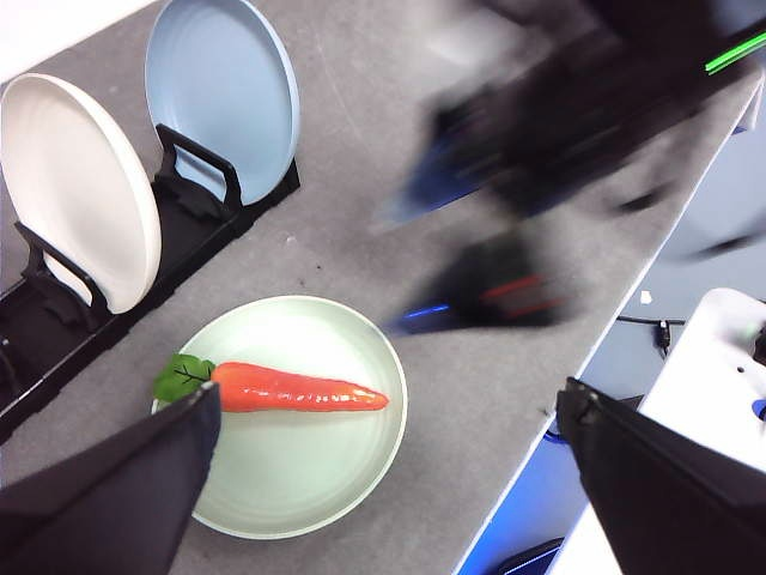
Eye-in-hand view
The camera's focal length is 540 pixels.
**Should the cream-white plate seen at (291, 472) be moved right in order to line up with the stationary gripper? Format: JSON**
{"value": true}

**which way sideways does the carrot need to go in the picture to line up with the gripper? Format: JSON**
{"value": "right"}

**Which vertical image direction gets the gripper out of the way of the cream-white plate seen at (291, 472)? Format: JSON**
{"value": "up"}

**Would going 0.1 m forward take the gripper's fingertips beyond the carrot? Format: JSON**
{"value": false}

